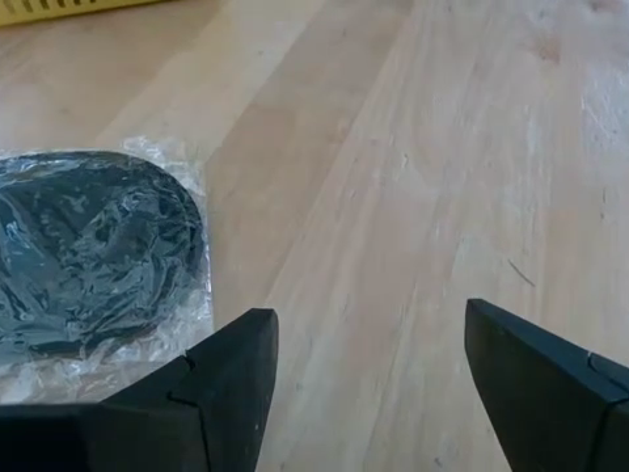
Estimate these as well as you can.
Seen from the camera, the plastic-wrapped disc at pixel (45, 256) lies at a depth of 140 millimetres.
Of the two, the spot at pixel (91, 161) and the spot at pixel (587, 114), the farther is the spot at pixel (587, 114).
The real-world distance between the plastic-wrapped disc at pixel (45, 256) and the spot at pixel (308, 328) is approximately 89 millimetres.
